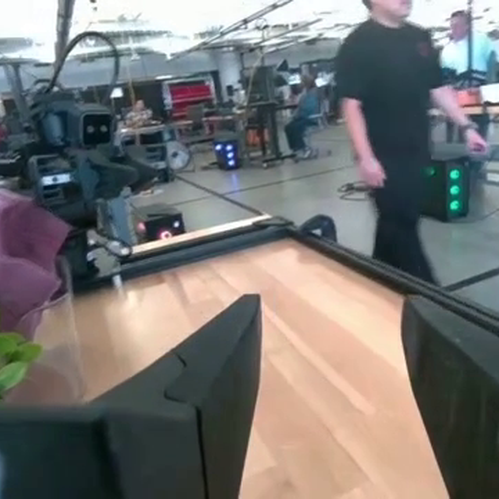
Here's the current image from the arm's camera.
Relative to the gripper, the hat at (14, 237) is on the left.
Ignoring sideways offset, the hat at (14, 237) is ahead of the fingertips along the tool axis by 289 mm.
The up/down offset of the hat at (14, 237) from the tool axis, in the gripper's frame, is 76 mm down.
